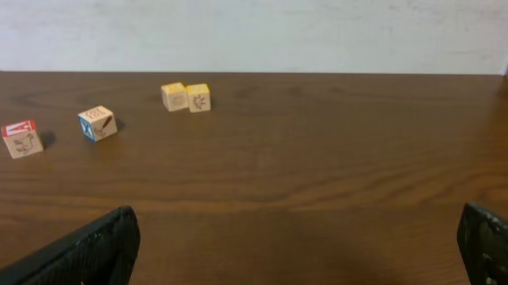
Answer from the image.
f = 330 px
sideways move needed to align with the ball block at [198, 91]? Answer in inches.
Best guess: 5.4 inches to the left.
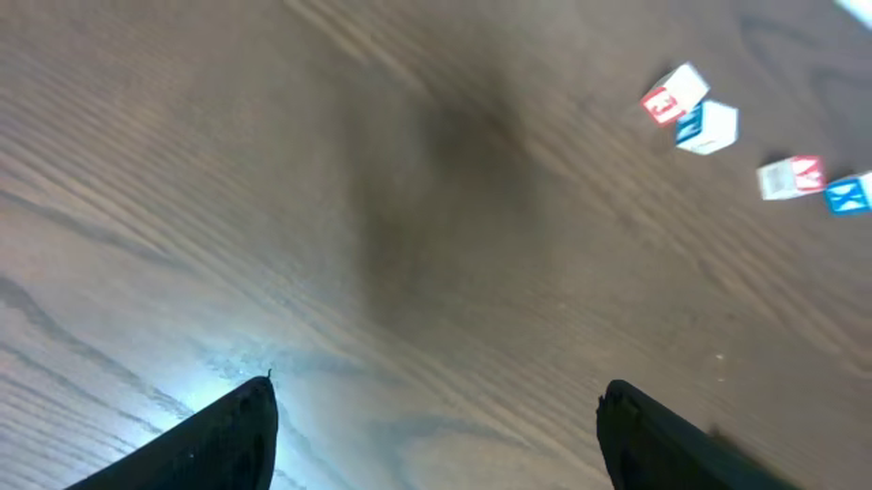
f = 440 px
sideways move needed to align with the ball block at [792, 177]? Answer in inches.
Best guess: 11.4 inches to the right.
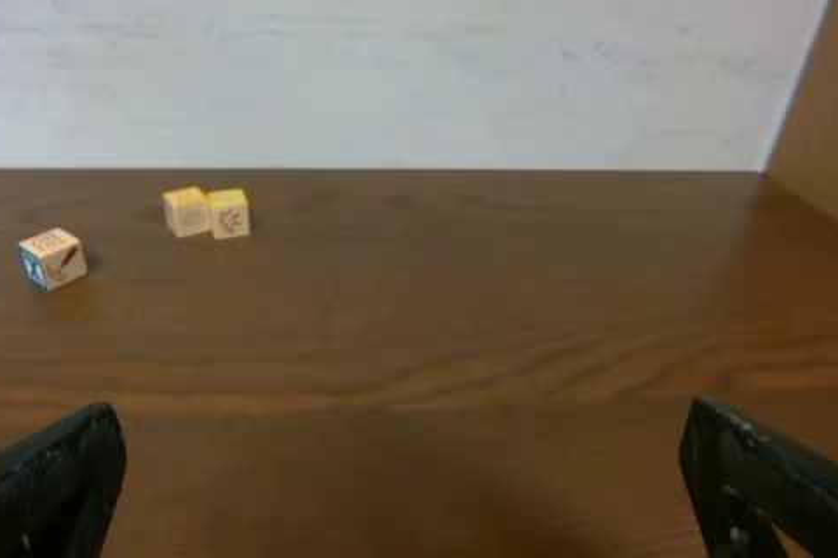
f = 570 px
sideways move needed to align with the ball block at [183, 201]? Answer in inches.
Best guess: 6.7 inches to the left.
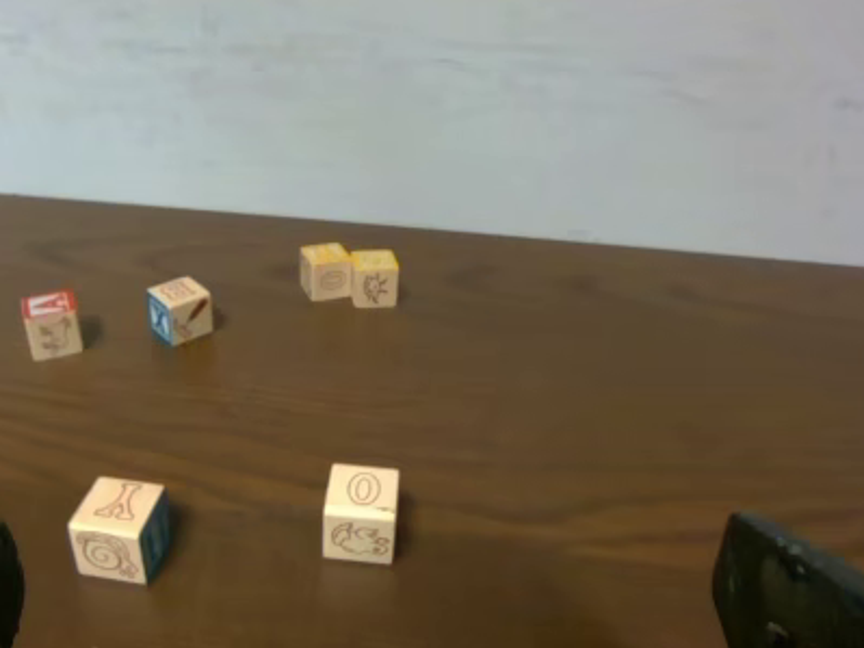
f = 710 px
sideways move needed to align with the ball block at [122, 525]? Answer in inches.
Best guess: 3.6 inches to the left.
